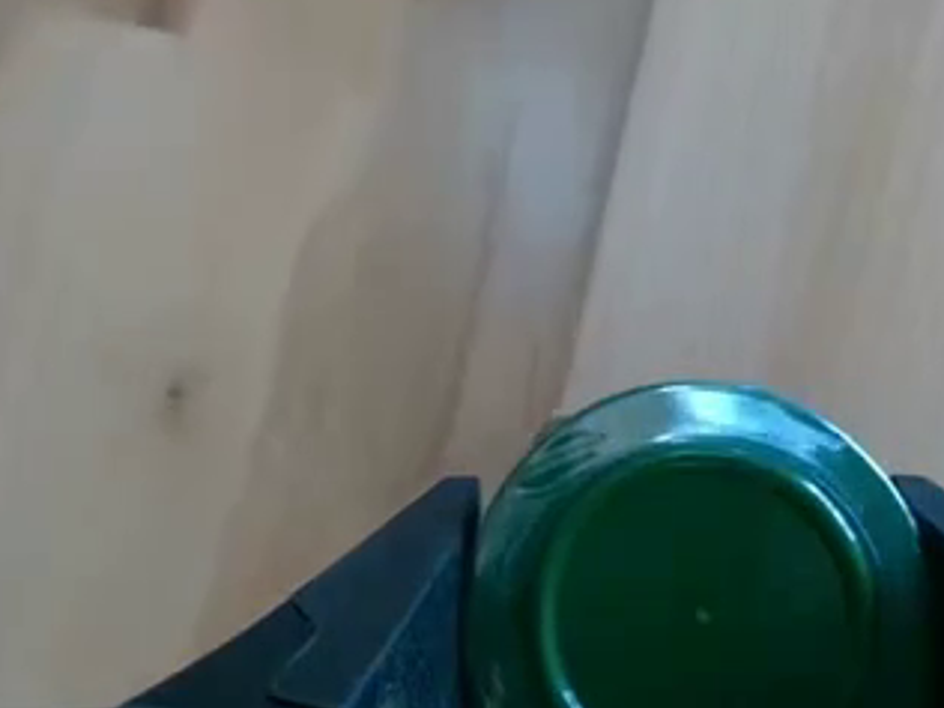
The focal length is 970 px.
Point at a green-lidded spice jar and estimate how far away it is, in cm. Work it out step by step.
Position in the image: (697, 625)
Edges: (470, 630), (924, 630)
Span in the image = 924 - 470 = 454 px
Actual span: about 4.1 cm
Depth = focal length * actual span / span in the image = 970 * 4.1 / 454 = 8.8 cm
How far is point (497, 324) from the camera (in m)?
0.25
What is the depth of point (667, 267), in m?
0.21
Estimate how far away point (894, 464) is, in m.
0.21
